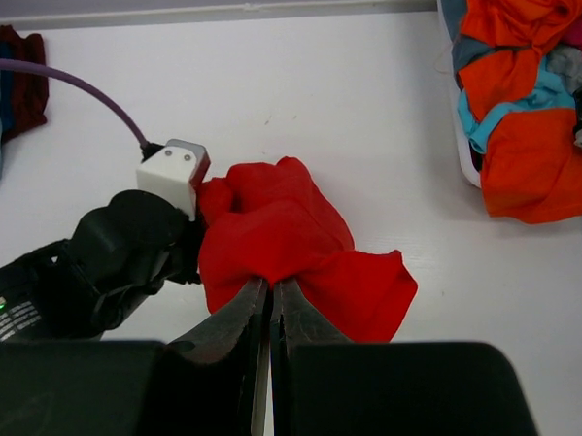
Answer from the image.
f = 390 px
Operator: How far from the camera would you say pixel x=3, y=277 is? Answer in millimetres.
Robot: About 257 mm
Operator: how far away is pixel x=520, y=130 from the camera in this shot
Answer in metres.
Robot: About 0.447 m
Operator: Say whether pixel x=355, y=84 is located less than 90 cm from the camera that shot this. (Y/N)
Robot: Y
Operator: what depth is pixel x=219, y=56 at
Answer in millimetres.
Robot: About 637 mm
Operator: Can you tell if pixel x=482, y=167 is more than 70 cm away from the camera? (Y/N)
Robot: N
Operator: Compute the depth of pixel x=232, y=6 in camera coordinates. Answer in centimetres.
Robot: About 65.3 cm
